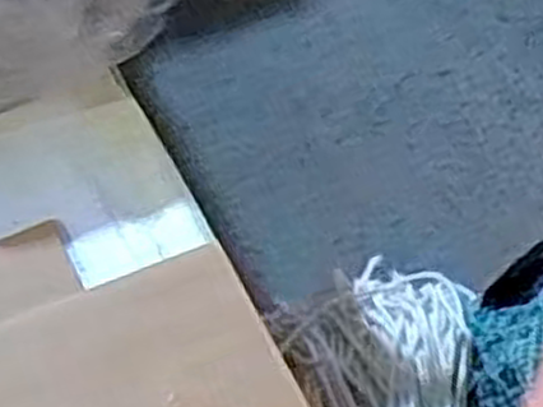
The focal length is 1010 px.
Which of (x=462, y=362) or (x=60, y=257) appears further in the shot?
(x=462, y=362)

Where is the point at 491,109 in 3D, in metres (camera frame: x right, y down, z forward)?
(0.277, -0.119, 1.282)

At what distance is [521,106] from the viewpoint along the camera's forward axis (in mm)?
1285

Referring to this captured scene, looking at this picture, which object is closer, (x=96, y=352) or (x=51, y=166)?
(x=96, y=352)

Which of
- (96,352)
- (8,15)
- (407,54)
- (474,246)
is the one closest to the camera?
(96,352)

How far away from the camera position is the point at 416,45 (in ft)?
4.433

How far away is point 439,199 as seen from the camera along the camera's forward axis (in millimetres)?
1193

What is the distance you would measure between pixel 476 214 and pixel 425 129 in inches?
5.02

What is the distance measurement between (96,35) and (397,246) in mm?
825

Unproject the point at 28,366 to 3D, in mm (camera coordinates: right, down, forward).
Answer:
(-81, 54, 334)

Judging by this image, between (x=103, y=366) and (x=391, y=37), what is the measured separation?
1.083 metres

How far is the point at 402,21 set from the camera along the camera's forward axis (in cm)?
138.8

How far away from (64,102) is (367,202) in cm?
81.1

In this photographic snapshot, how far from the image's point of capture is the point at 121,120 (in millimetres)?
408

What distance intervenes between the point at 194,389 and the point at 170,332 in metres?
0.024

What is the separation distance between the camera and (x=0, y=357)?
33.6 centimetres

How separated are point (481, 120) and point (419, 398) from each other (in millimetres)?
920

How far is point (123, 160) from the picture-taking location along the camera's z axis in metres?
0.397

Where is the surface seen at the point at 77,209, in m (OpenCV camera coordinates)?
(-0.073, 0.002, 0.377)

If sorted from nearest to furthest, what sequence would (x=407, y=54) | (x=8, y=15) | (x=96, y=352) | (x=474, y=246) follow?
(x=96, y=352) < (x=8, y=15) < (x=474, y=246) < (x=407, y=54)

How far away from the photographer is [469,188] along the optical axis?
1204 mm

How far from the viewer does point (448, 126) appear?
1.252 m

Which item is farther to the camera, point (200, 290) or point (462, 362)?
point (462, 362)
